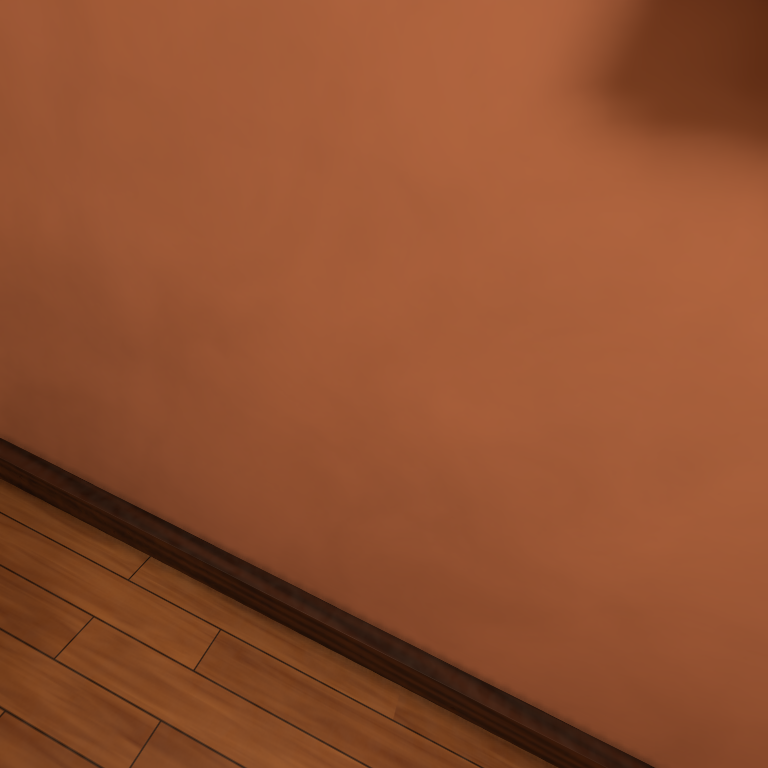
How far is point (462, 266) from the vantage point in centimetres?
66.1

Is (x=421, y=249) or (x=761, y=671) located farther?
(x=761, y=671)

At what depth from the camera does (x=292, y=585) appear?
1.29m

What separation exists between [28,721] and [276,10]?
61.24 inches

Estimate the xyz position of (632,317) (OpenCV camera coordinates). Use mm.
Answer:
(371, -99, 620)

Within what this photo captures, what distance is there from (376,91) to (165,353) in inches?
28.19

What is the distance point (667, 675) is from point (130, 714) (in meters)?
1.31

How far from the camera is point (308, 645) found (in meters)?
1.29

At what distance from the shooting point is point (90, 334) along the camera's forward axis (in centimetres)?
101.8

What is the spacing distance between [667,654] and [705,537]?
373mm

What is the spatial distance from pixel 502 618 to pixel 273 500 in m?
0.66

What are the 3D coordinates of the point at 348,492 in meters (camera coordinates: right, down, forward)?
(-0.086, 0.262, 1.004)

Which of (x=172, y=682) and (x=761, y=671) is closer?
(x=761, y=671)

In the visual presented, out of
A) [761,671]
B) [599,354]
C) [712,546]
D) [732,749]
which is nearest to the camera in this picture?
[599,354]

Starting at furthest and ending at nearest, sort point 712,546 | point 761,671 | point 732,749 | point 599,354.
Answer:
1. point 732,749
2. point 761,671
3. point 712,546
4. point 599,354

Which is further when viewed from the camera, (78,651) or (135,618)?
(135,618)

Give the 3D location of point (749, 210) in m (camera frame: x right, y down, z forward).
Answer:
(0.456, -0.217, 0.519)

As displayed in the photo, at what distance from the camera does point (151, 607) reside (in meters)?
1.25

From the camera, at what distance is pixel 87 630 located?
1166 millimetres

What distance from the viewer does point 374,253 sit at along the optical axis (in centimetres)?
69.6

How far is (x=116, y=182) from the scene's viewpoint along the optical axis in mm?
786

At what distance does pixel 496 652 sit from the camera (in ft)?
3.71

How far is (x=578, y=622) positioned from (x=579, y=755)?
0.49 m
